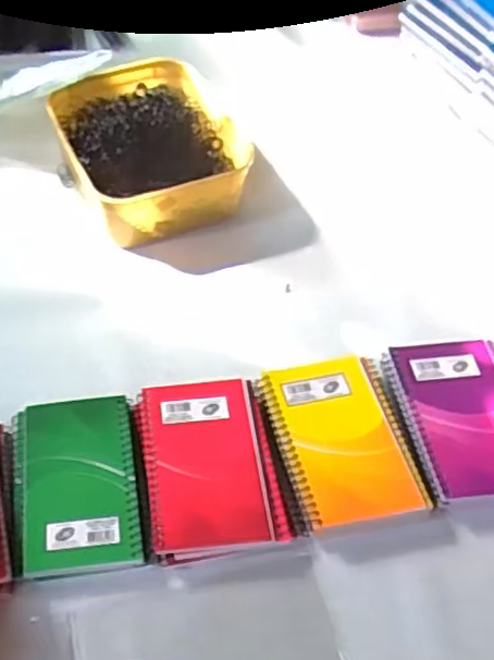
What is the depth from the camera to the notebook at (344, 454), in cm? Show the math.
Edges: (316, 361), (371, 521)
Real size parallel to the image plane ~ 12.5 cm
Size in the image = sqrt((371 - 316)**2 + (521 - 361)**2) = 169 px
Focal length ~ 680 px
Depth = focal length * real size / size in the image = 680 * 12.5 / 169 = 50.3 cm
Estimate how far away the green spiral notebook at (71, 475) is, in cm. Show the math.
Edges: (81, 398), (81, 573)
Real size parallel to the image plane ~ 12.9 cm
Size in the image = 573 - 398 = 175 px
Depth = focal length * real size / size in the image = 680 * 12.9 / 175 = 50.1 cm
